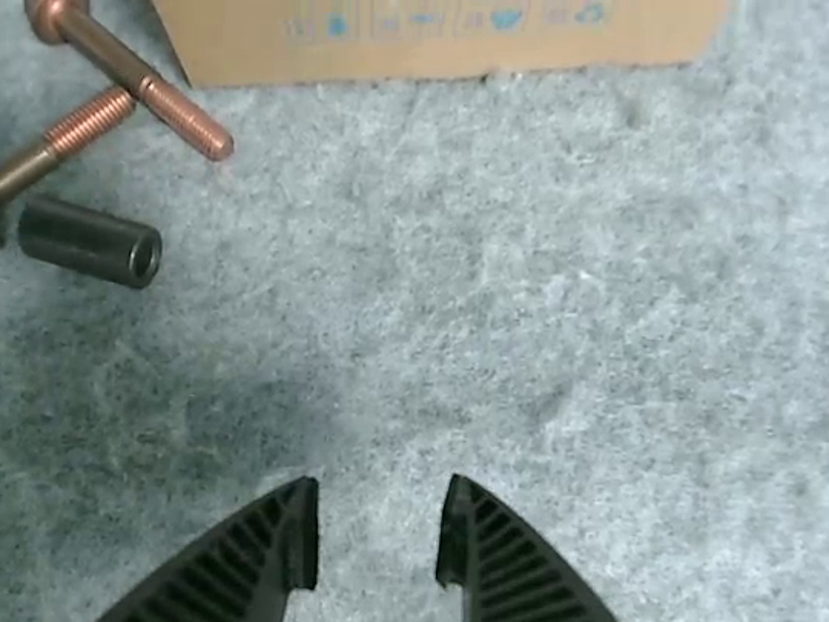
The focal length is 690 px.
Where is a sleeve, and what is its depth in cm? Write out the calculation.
Location: (91, 240)
Opposite edges: (19, 220), (160, 263)
Size in pixels = √((160 - 19)² + (263 - 220)²) = 147 px
Physical size ≈ 3.9 cm
Distance from the camera = focal length · physical size / size in pixels = 690 · 3.9 / 147 = 18.3 cm
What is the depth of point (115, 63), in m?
0.20
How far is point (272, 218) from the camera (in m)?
0.20
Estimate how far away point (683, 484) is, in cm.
18.0
